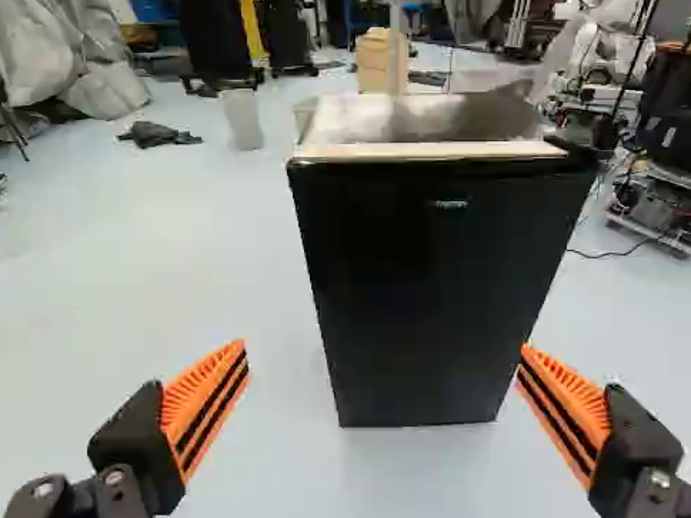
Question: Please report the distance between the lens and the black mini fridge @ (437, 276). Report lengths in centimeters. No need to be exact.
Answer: 61

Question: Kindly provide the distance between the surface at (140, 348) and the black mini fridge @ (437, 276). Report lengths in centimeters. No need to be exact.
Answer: 115

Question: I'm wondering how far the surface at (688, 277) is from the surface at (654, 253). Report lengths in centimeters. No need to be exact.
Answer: 18

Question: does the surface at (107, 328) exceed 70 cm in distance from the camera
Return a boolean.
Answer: True

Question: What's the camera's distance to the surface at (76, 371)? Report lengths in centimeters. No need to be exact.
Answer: 122

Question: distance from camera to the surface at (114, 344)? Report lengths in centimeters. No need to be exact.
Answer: 131

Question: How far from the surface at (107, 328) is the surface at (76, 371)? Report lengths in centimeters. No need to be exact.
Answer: 19

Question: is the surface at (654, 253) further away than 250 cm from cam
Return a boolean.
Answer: False

